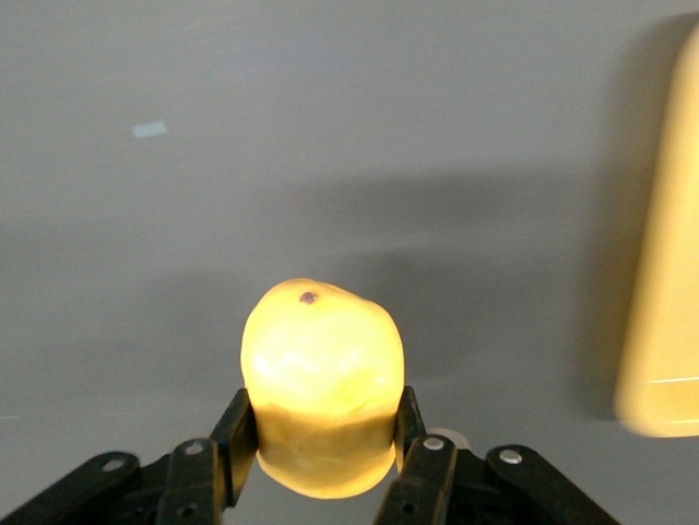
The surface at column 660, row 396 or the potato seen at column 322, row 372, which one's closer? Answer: the potato seen at column 322, row 372
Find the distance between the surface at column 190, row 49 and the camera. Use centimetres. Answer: approximately 20.9 centimetres
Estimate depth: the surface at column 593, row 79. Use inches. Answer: approximately 8.9 inches
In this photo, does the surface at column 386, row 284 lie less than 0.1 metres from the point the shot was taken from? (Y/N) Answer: N
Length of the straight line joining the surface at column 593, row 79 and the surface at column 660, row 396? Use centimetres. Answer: approximately 22.3 centimetres
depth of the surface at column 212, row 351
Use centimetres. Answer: approximately 27.3 centimetres
